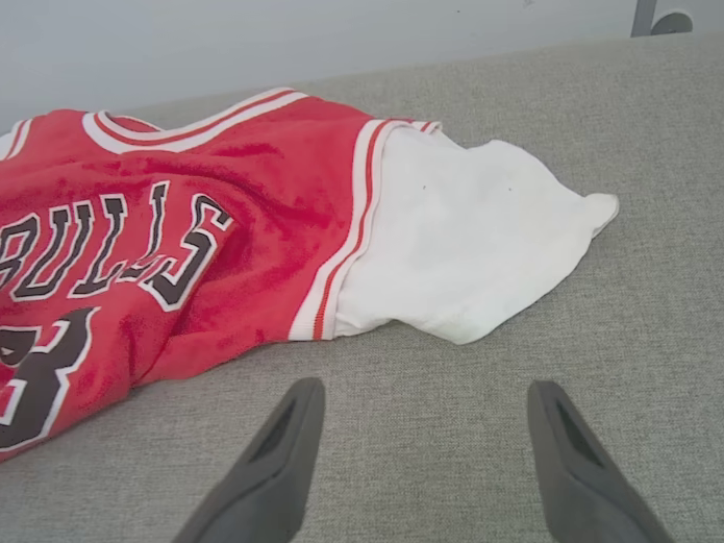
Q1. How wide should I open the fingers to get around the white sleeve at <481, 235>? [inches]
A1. 3.4 in, roughly.

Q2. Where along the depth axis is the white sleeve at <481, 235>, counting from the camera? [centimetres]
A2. About 22.6 cm from the camera.

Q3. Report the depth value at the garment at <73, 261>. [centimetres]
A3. The depth is 25.9 cm.

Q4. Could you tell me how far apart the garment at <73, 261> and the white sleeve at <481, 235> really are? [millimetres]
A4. It's about 205 mm.

